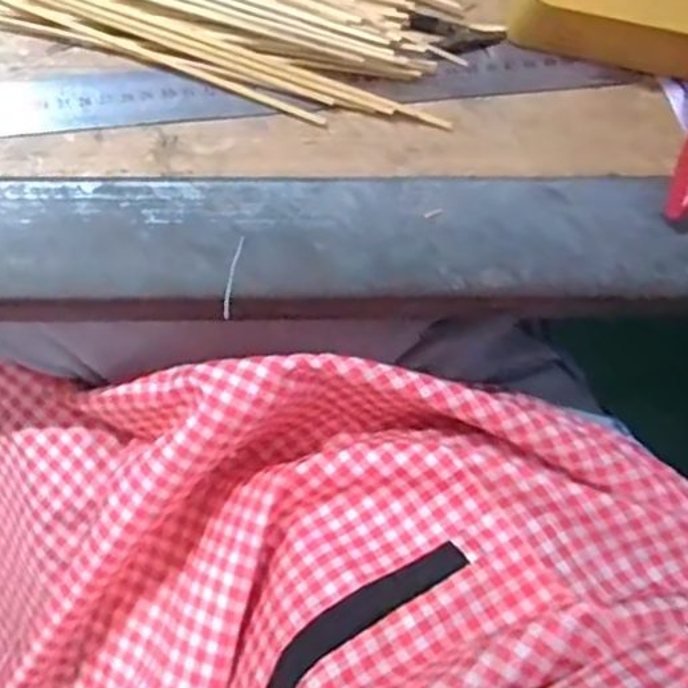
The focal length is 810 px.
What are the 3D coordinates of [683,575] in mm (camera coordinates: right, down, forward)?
(143, 93, 410)

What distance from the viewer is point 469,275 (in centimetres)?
37.6

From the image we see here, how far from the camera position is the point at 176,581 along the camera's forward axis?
43.7cm

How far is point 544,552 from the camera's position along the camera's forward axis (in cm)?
40.6

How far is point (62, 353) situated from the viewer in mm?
411

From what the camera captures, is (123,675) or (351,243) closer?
(351,243)

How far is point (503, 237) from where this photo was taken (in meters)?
0.38

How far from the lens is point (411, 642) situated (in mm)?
377

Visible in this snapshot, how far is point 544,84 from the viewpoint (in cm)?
40.1

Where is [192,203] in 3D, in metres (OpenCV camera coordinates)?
(-0.069, -0.064, 0.359)

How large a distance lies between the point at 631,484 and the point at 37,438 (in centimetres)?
29.3

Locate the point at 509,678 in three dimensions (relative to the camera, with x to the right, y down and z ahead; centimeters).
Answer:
(5.6, 11.5, 34.2)

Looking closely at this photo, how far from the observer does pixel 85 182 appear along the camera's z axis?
13.81 inches

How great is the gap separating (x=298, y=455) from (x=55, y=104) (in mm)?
221

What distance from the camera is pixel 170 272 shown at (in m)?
0.35

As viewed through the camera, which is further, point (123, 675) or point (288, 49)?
point (123, 675)

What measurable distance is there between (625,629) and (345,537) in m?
0.12

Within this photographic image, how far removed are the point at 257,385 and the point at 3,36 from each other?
0.682 feet

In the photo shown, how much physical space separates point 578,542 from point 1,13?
1.188ft

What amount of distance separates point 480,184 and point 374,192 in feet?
0.16
